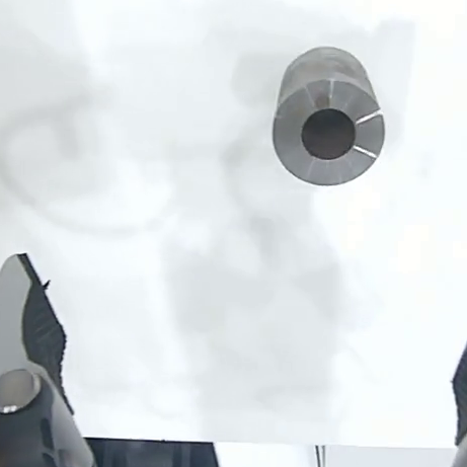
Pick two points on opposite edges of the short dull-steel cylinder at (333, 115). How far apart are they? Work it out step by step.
Physical span ≈ 3.5 cm
Edge pixels: (275, 115), (382, 115)
Apparent span = 382 − 275 = 107 px
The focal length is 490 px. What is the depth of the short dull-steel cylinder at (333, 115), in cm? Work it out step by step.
Depth = focal length × physical span / apparent span = 490 × 3.5 / 107 = 16.0 cm
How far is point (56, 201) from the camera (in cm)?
24.4
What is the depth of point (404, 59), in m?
0.205
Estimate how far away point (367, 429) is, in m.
0.324
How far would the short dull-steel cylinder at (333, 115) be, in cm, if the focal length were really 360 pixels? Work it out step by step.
Depth = focal length × physical span / apparent span = 360 × 3.5 / 107 = 11.8 cm
